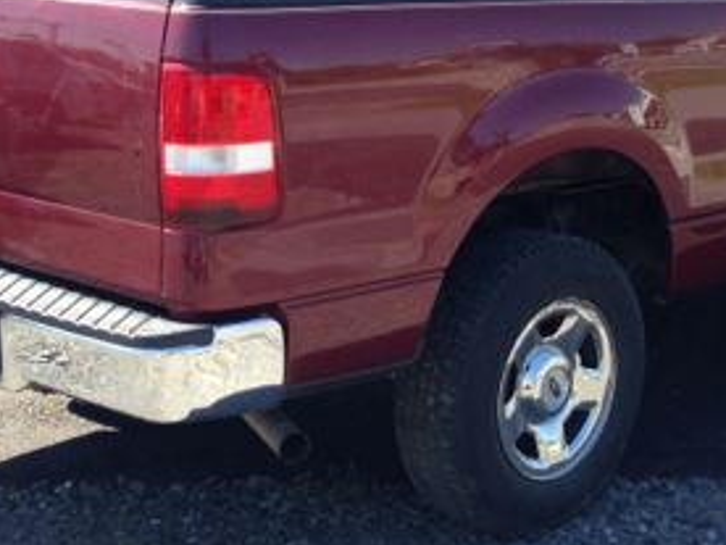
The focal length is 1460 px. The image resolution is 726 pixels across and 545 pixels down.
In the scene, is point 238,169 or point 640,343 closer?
point 238,169

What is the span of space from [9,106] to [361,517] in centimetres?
153

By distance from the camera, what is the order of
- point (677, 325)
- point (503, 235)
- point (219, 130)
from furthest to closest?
point (677, 325) → point (503, 235) → point (219, 130)

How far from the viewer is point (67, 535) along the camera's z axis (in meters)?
4.28

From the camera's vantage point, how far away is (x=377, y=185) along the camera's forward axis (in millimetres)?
3482

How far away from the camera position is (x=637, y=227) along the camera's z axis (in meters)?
4.60

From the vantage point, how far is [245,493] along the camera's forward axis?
4.48 m

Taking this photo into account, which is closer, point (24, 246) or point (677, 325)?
point (24, 246)

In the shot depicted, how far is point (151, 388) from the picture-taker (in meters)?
3.30

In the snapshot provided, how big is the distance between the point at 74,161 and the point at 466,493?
1.31m

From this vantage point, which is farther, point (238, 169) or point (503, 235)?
point (503, 235)

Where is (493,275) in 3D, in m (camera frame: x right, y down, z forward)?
(0.34, 0.01, 3.80)

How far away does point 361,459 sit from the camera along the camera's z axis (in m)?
4.71

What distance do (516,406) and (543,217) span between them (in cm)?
69

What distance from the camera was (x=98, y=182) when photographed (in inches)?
136

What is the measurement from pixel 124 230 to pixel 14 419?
1987 mm

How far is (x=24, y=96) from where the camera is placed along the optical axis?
3.61 meters

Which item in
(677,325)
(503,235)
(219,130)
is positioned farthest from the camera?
(677,325)

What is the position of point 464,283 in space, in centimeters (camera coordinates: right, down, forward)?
(26, 3, 382)

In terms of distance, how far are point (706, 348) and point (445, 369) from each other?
2278 mm

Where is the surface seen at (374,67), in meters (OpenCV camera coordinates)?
(0.03, -0.48, 3.41)

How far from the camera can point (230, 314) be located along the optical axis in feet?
11.1

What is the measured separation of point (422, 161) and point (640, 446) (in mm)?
1643
